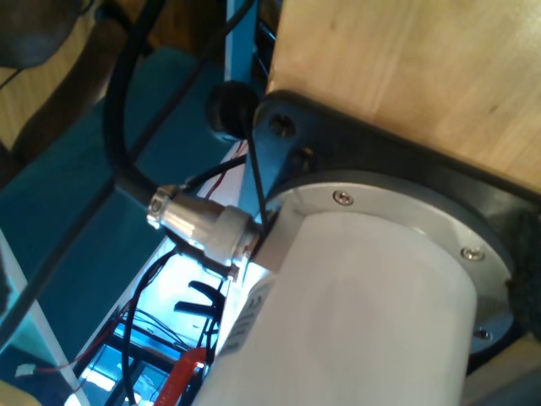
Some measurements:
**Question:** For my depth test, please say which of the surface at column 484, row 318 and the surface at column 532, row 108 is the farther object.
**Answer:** surface at column 484, row 318

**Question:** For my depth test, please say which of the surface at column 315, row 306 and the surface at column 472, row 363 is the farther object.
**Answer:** surface at column 472, row 363

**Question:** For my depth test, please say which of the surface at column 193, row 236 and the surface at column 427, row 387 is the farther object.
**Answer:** surface at column 193, row 236

